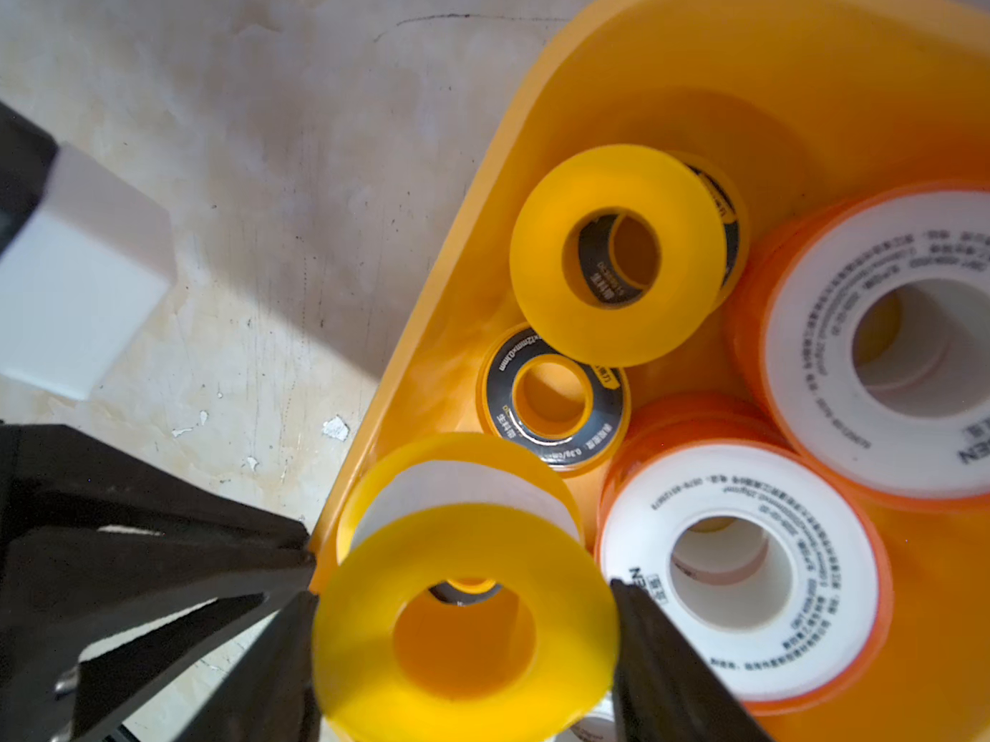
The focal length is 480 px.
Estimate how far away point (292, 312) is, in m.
0.225
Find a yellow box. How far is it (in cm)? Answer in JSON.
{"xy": [764, 59], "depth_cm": 12.8}
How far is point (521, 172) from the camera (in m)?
0.134
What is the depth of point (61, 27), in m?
0.243
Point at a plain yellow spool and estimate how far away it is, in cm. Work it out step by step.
Location: (626, 179)
Opposite edges: (542, 179), (694, 331)
Span in pixels = √((694 - 542)² + (331 - 179)²) = 215 px
Actual span ≈ 5.9 cm
Distance = focal length · actual span / span in pixels = 480 · 5.9 / 215 = 13.2 cm
